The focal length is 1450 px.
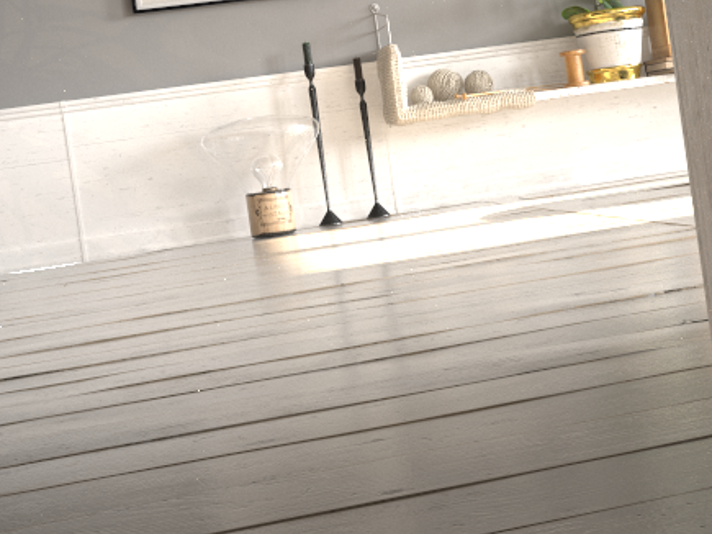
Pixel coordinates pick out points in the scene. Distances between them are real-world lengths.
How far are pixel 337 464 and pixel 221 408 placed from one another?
42 cm

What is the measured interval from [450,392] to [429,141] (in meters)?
3.98

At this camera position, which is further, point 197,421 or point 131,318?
point 131,318

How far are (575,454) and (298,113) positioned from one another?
4.34 m

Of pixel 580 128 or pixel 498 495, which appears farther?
pixel 580 128

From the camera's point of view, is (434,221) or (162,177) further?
(162,177)

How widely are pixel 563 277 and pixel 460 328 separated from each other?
20.8 inches

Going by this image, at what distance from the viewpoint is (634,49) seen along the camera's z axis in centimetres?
543

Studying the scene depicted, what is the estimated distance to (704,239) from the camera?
5.29ft

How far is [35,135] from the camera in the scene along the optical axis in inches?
215

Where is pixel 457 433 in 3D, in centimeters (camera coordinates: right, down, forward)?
(11, 17, 150)

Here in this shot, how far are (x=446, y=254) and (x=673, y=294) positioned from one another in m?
1.32

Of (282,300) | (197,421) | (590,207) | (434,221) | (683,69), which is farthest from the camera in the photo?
(434,221)

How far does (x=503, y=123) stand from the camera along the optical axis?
5680 mm

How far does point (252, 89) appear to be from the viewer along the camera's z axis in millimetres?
5547

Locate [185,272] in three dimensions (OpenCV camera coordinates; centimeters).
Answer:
(-48, 1, 423)

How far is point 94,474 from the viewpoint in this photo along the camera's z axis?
5.19 ft

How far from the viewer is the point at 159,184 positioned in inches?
218

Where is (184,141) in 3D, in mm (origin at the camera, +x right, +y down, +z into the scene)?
(-645, -475, 5528)

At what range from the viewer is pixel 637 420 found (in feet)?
4.67

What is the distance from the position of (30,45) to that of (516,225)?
2.21 meters

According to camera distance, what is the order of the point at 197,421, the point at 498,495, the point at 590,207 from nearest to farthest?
the point at 498,495
the point at 197,421
the point at 590,207

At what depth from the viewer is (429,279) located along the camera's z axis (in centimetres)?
304
